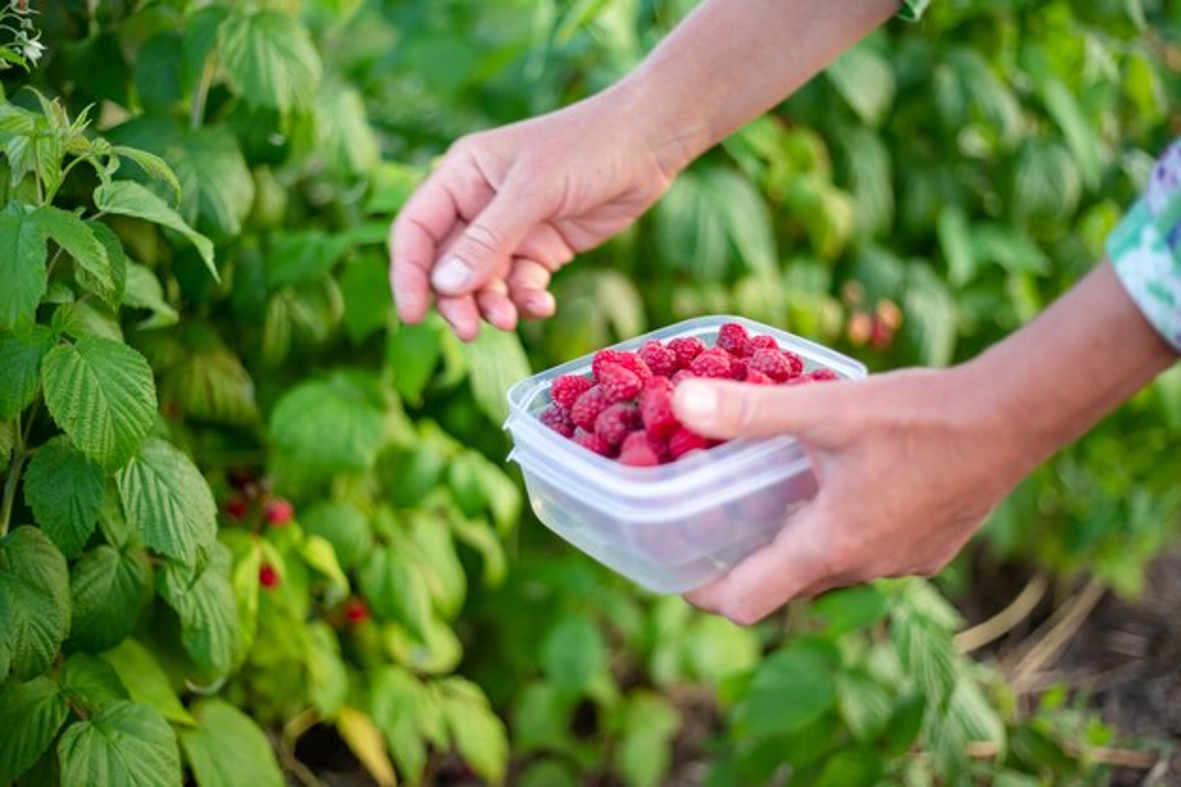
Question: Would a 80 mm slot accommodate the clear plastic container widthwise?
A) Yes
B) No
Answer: B

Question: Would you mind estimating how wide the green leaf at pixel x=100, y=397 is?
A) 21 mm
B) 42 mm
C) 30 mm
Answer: B

